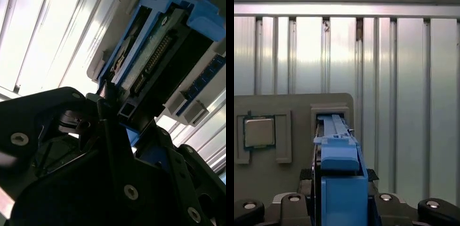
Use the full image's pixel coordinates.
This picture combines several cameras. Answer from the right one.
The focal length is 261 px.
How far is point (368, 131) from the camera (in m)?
0.307
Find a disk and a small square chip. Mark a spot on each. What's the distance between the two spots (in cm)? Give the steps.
Disk: at (337, 140), depth ≈ 14.1 cm
Small square chip: at (259, 131), depth ≈ 28.8 cm
Gap in the image plane ≈ 7.9 cm
Depth gap = 28.8 - 14.1 = 14.7 cm
Total distance = √(gap in the image plane² + depth gap²) = √(7.9² + 14.7²) = 16.7 cm
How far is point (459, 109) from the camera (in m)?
0.307
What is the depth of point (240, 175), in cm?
29.6
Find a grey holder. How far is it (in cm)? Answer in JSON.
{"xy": [301, 108], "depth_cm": 29.8}
